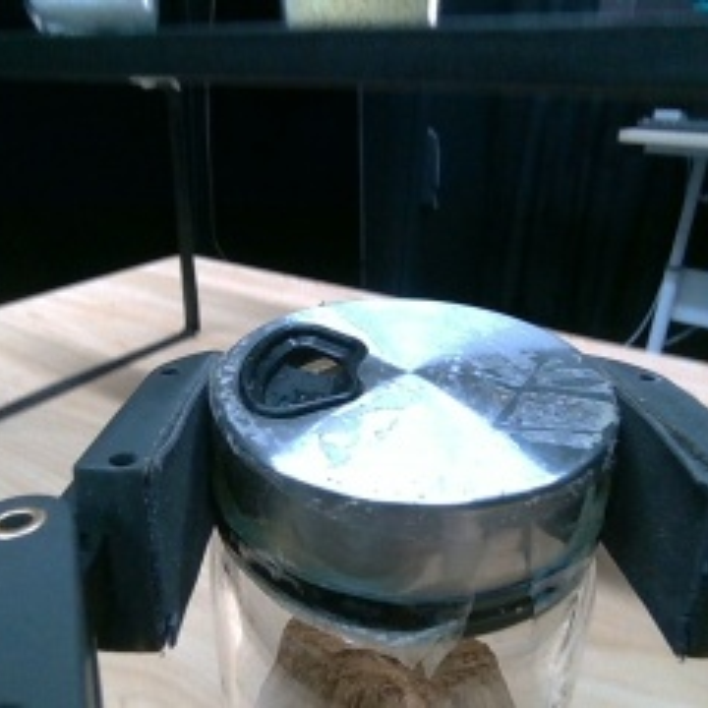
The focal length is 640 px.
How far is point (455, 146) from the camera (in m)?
1.773
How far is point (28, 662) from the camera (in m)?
0.047
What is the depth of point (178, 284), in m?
0.662
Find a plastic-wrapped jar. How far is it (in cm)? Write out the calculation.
Pixel: (417, 420)
Edges: (218, 506), (601, 500)
Size in the image = √((601 - 218)² + (506 - 500)²) = 383 px
Actual size ≈ 4.6 cm
Depth = focal length · actual size / size in the image = 640 · 4.6 / 383 = 7.7 cm
